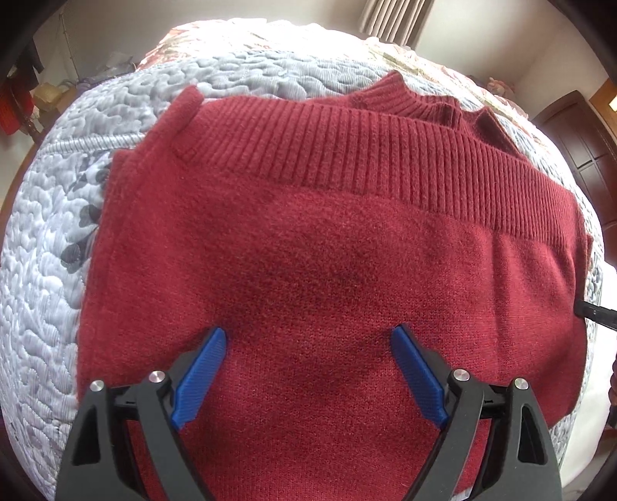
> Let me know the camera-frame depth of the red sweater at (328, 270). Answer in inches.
Depth: 4.4 in.
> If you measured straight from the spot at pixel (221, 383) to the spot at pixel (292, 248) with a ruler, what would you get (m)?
I'd say 0.075 m.
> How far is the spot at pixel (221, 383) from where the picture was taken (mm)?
About 97 mm from the camera.
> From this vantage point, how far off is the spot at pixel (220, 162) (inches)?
Estimated at 4.7 in.
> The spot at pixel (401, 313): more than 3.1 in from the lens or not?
yes
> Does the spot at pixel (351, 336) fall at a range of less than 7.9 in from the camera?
yes
